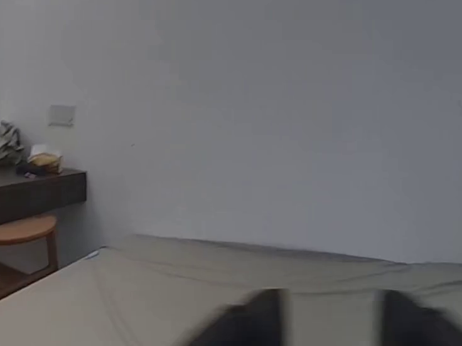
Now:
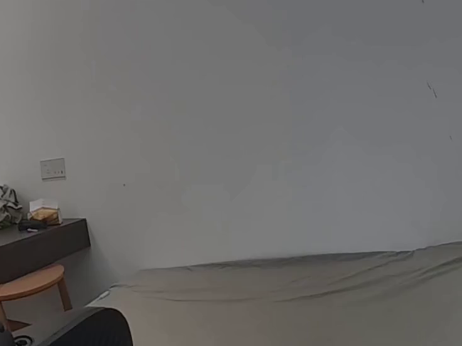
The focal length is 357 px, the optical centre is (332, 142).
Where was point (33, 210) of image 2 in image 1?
[34, 155]
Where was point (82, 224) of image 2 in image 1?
[82, 177]
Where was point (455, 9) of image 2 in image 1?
out of view
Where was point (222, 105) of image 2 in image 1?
[249, 83]
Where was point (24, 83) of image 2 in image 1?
[48, 22]
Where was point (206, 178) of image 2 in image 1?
[219, 153]
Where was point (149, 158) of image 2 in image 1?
[163, 122]
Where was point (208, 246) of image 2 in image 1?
[207, 222]
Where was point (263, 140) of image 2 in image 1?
[283, 126]
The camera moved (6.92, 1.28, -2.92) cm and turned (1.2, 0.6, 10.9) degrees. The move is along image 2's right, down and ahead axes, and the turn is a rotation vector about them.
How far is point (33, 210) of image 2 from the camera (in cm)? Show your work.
Match in image 1: (34, 155)
Lens distortion: too large to triangulate
Depth by eye: about 119.7 cm
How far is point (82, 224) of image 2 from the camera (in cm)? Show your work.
Match in image 1: (82, 177)
Lens distortion: too large to triangulate
Depth by eye: about 137.0 cm
